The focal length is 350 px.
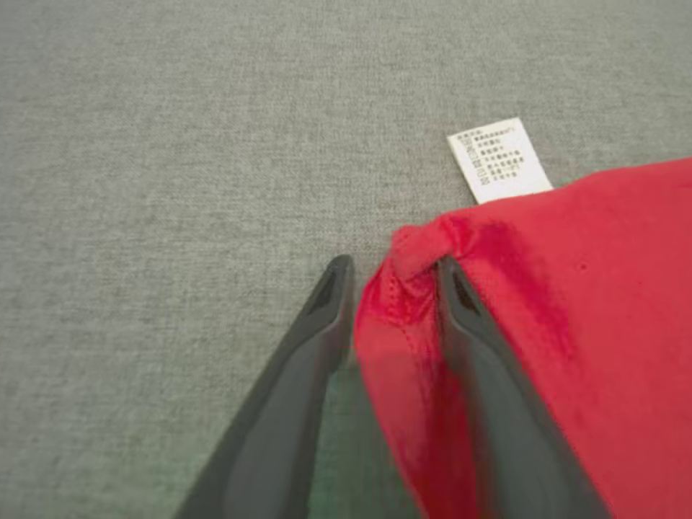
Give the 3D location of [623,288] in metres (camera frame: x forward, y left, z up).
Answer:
(0.089, -0.077, -0.008)

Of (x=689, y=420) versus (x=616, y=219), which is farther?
(x=616, y=219)

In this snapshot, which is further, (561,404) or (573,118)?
(573,118)

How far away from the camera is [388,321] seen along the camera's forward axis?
0.09 metres

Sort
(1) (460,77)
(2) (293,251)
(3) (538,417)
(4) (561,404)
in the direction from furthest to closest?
(1) (460,77)
(2) (293,251)
(4) (561,404)
(3) (538,417)

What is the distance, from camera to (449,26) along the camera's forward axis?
0.448ft

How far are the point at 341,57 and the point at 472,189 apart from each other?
0.07 m

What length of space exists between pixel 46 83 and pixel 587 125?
0.664 ft

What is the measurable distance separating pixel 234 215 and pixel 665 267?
0.417 feet

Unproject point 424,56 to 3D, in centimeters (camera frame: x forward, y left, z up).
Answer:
(13.0, -3.0, 7.8)

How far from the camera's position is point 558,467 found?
2.08 inches

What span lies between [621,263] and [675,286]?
0.02 m

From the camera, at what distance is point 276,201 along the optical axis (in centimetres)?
10.9

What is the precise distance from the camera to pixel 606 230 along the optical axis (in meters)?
0.10

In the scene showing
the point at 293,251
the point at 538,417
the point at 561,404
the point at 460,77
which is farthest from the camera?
the point at 460,77

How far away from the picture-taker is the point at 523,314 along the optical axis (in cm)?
9.0

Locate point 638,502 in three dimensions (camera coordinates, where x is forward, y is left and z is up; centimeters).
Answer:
(7.2, -6.6, -5.6)

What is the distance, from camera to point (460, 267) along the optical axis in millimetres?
92

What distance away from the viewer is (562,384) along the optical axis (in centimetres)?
8.2

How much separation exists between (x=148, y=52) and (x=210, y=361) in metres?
0.13

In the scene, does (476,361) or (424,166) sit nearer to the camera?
(476,361)

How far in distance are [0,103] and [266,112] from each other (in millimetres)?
107

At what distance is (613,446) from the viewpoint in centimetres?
7.6
